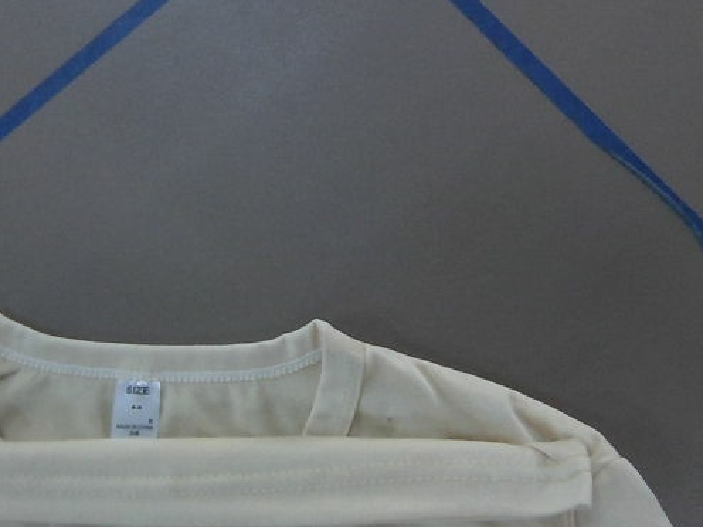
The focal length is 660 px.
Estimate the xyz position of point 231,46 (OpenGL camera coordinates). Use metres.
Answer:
(-0.057, 0.103, -0.310)

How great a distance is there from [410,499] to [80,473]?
13.8 cm

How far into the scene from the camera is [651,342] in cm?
27.5

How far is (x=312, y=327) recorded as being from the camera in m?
0.284

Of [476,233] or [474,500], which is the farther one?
[476,233]

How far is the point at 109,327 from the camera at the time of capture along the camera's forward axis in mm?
291

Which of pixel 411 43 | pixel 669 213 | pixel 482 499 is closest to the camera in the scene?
pixel 482 499

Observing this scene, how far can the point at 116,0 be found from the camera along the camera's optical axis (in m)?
0.318

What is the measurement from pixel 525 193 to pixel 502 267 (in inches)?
1.36

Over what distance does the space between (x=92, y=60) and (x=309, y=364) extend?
0.180 m

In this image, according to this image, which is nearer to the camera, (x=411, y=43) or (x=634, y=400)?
(x=634, y=400)

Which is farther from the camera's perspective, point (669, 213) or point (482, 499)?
point (669, 213)

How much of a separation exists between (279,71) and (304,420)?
0.160m

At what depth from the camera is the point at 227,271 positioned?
0.960 feet

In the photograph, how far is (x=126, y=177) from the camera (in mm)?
303

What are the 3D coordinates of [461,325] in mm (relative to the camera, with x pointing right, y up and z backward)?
(47, -26, -282)

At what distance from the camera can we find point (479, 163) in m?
0.293

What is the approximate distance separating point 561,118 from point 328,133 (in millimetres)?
105

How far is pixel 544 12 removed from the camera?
30.2cm

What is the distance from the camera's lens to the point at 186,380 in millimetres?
285

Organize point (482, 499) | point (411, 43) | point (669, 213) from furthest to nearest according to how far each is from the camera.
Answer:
point (411, 43)
point (669, 213)
point (482, 499)

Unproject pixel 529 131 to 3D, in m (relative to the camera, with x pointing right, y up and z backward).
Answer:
(0.079, 0.059, -0.293)

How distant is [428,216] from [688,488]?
0.152 metres
